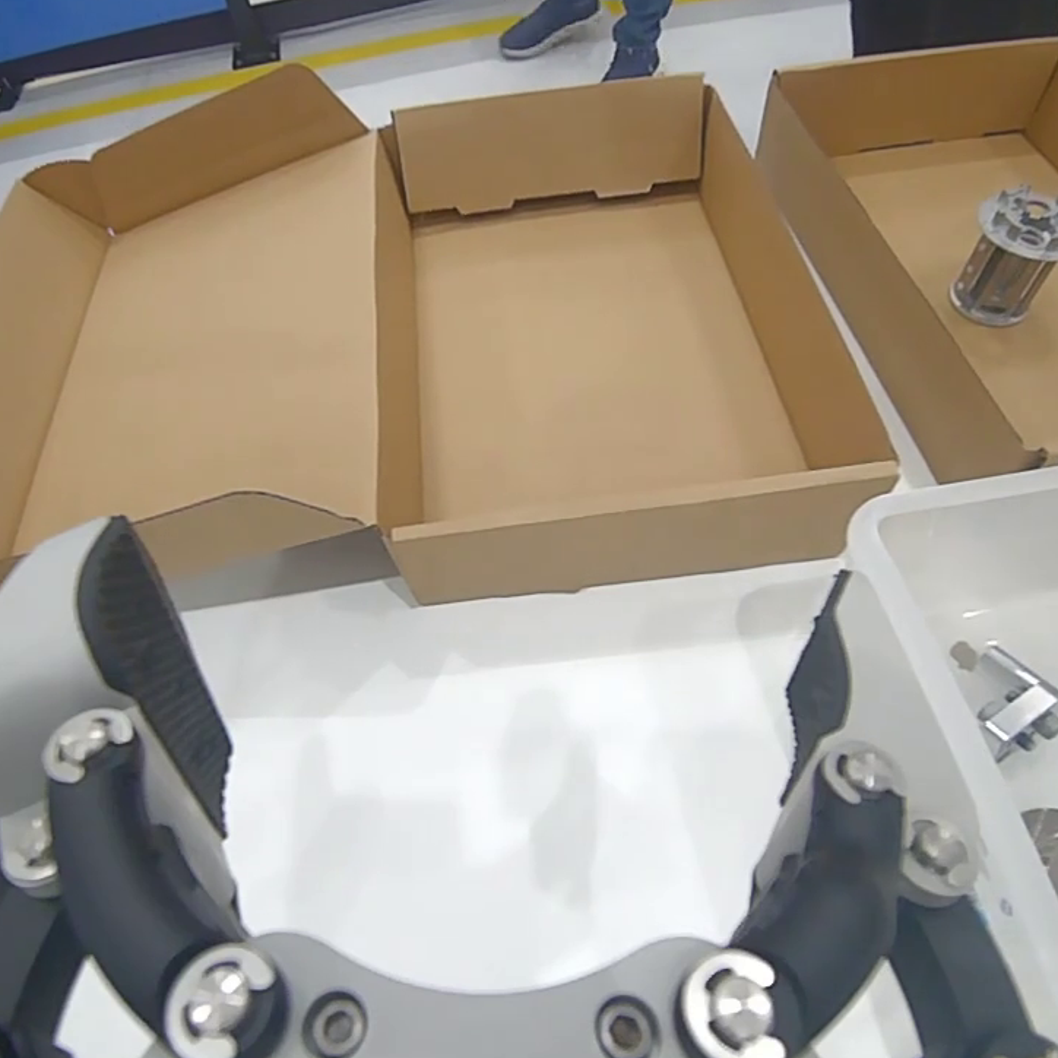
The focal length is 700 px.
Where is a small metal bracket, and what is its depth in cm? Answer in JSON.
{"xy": [1026, 713], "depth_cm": 27.0}
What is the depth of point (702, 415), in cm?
37.9
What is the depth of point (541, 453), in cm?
38.3
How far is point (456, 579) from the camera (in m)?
0.316
